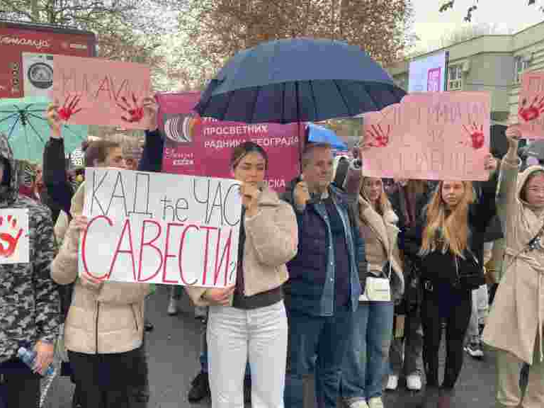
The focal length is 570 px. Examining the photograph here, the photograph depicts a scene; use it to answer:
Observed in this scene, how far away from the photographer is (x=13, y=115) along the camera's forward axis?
464cm

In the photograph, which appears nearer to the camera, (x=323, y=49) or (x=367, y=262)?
(x=323, y=49)

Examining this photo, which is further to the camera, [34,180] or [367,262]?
[34,180]

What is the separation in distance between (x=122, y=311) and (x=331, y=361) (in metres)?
1.46

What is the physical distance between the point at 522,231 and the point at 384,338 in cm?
123

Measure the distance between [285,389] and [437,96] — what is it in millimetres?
2179

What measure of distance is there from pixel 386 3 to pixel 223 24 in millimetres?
5614

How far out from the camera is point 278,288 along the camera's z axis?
10.3ft

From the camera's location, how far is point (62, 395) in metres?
4.48

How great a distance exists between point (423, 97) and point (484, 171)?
2.14 feet

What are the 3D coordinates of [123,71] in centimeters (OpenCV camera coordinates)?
(-85, -76, 326)

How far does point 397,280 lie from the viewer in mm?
4311

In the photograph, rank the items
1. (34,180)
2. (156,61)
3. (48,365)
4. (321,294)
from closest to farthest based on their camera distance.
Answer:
1. (48,365)
2. (321,294)
3. (34,180)
4. (156,61)

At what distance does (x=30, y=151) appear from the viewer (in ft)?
14.9

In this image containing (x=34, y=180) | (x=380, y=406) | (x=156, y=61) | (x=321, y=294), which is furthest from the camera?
(x=156, y=61)

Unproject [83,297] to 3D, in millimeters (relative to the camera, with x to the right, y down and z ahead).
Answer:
(-983, 487, 2982)

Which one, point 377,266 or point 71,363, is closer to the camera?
point 71,363

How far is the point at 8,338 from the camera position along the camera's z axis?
266 centimetres

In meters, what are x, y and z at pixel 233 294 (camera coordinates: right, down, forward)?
(-0.20, 0.48, 3.03)

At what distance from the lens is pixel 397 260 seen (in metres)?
4.40

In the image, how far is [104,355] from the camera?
300 centimetres

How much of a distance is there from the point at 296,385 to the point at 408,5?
17.6 m

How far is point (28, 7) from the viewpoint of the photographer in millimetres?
17174
